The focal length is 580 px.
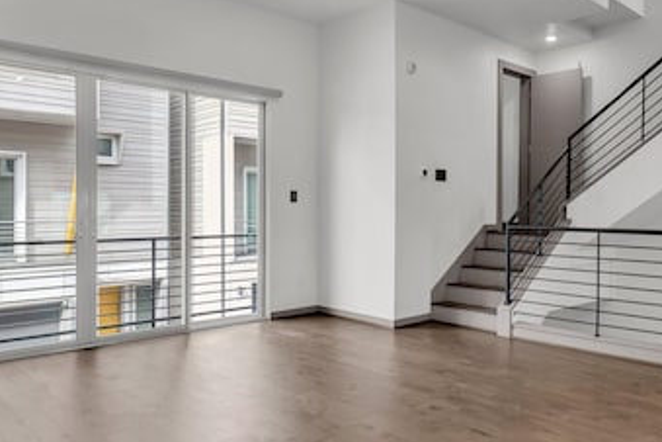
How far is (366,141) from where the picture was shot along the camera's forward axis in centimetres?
607

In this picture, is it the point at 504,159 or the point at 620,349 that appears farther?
the point at 504,159

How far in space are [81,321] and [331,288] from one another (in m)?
2.50

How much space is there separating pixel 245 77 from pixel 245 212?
139 cm

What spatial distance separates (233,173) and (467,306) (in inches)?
111

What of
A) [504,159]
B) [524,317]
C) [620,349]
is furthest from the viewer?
[504,159]

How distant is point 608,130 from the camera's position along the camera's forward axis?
686 centimetres

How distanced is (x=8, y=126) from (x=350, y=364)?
10.9 ft

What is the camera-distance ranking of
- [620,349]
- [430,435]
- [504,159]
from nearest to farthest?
1. [430,435]
2. [620,349]
3. [504,159]

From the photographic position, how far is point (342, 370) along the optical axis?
4391mm

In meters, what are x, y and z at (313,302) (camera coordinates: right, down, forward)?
(-0.17, 0.91, 6.67)

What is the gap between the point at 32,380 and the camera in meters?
4.38

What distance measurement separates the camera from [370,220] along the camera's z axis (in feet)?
19.8

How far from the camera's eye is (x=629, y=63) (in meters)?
6.69

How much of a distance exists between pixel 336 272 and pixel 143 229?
2062 mm

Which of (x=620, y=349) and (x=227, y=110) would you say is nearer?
(x=620, y=349)

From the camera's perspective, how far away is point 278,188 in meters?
6.32

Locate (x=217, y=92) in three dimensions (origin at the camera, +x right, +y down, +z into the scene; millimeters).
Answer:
(-1110, -1293, 5927)

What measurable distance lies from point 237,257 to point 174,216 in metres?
0.80

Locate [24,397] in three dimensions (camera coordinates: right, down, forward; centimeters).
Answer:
(-194, 113, 399)

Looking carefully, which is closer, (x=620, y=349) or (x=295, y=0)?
(x=620, y=349)

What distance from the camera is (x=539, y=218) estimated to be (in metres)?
7.16

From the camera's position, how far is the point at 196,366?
462 centimetres
